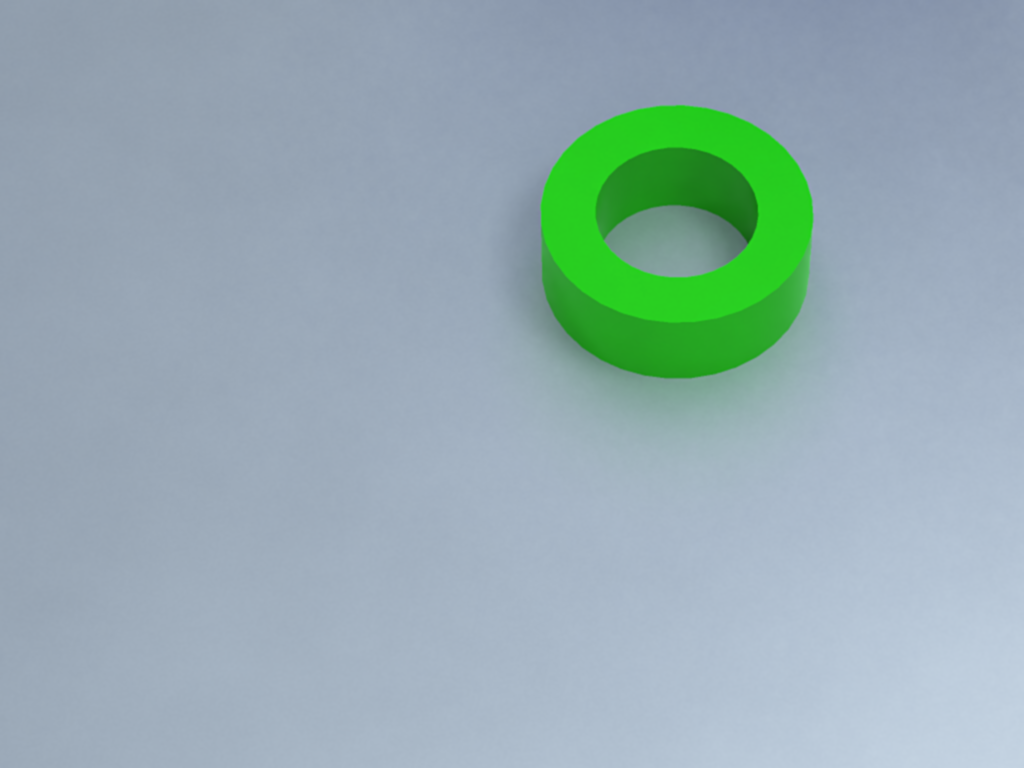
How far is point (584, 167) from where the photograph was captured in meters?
0.744

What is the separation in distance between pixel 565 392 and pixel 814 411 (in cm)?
4.9

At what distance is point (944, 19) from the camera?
0.788 meters

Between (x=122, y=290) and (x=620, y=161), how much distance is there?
10.3 cm

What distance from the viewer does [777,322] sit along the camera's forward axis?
73.6 centimetres

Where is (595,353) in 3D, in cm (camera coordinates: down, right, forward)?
(-0.6, 1.6, 74.0)

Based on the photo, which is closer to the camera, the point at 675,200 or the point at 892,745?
the point at 892,745

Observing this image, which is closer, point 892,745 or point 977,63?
point 892,745

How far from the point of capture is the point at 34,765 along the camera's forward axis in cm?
69.1

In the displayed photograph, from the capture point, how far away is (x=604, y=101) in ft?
2.551

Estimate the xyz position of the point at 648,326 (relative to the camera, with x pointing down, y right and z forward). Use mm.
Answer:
(-11, 26, 724)

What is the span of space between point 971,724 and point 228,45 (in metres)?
0.219

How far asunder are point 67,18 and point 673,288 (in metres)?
0.153

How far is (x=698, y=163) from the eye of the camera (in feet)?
2.458

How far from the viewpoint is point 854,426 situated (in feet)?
2.397

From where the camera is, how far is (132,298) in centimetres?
75.1

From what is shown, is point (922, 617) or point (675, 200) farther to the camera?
point (675, 200)

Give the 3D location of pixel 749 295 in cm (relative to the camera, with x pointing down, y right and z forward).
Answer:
(-1.7, 4.6, 72.5)

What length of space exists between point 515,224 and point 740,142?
0.049 m

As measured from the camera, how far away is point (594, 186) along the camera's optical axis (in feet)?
2.431
